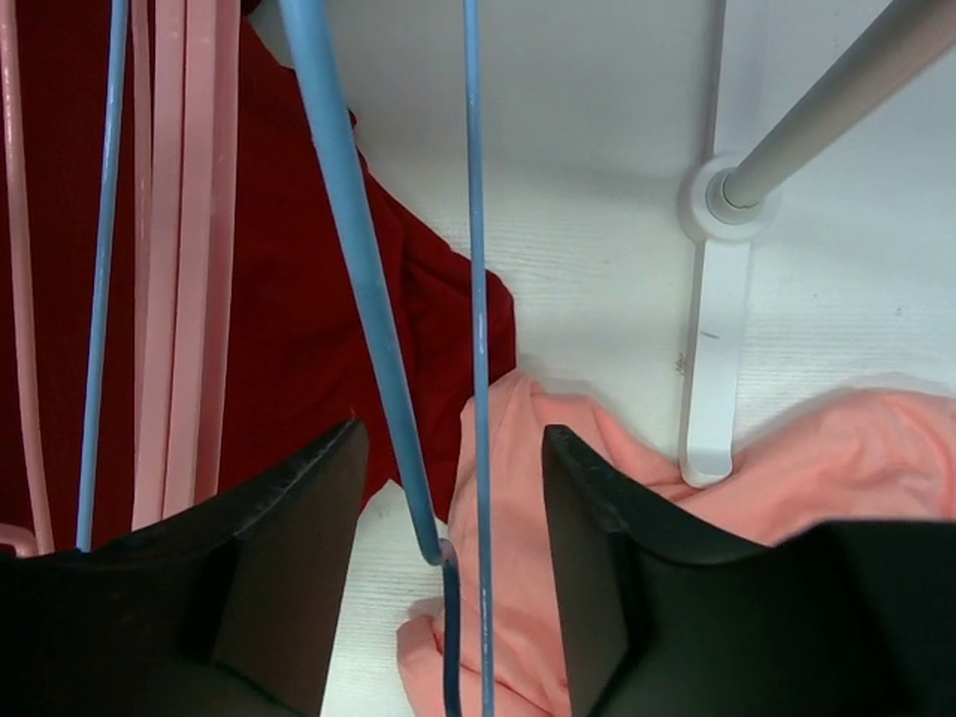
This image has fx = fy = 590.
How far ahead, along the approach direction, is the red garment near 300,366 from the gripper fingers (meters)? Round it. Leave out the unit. 0.13
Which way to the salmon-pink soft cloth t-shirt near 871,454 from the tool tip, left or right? right
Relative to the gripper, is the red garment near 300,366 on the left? yes
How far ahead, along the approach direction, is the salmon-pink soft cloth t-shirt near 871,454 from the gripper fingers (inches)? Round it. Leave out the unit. 4
